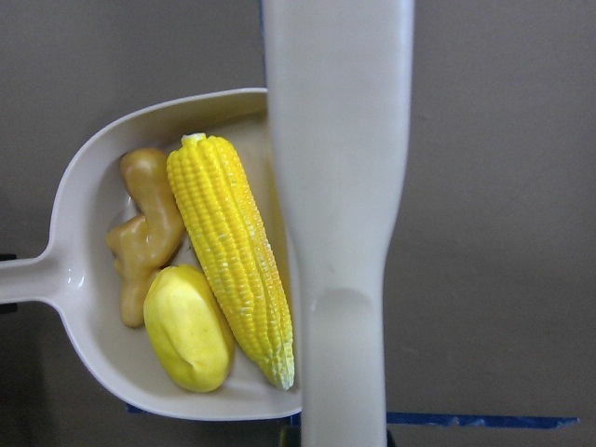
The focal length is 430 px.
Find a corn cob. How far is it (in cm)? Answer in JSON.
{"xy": [211, 191], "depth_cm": 28.1}
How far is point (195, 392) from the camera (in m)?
0.303
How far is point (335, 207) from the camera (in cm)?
10.7
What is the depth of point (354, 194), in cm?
10.6
